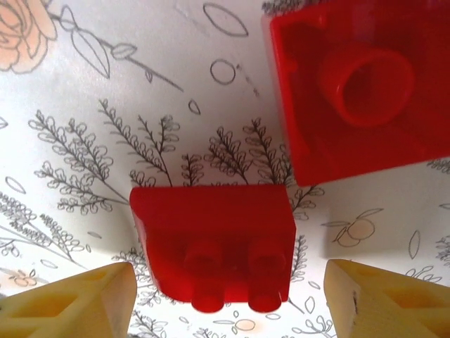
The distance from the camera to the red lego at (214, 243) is 2.8 in.
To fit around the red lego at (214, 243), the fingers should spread 1.6 in.
